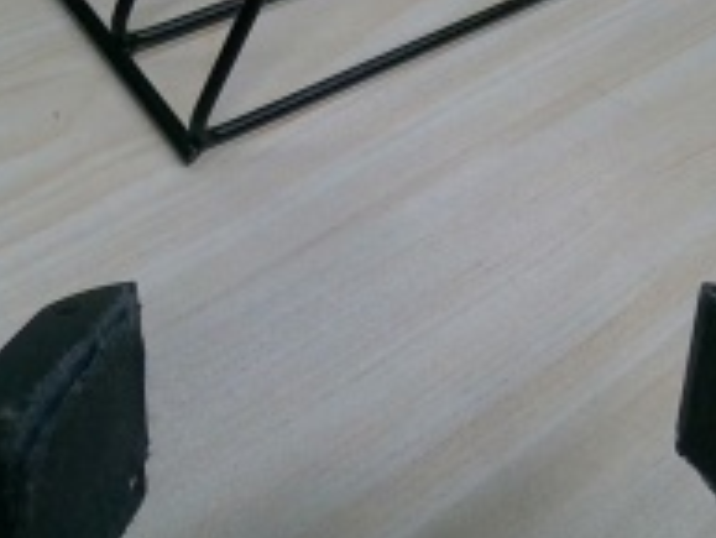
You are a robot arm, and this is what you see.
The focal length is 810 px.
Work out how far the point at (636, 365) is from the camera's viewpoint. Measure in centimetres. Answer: Roughly 15.7 centimetres.
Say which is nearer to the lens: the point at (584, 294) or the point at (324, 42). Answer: the point at (584, 294)
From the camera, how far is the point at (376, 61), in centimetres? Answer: About 19.0 centimetres.
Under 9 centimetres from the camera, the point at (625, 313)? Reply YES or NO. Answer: NO
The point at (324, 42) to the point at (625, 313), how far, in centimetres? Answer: The distance is about 9.4 centimetres.
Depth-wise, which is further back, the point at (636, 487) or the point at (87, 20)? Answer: The more distant is the point at (87, 20).
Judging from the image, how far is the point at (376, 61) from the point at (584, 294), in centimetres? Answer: I get 7.3 centimetres.
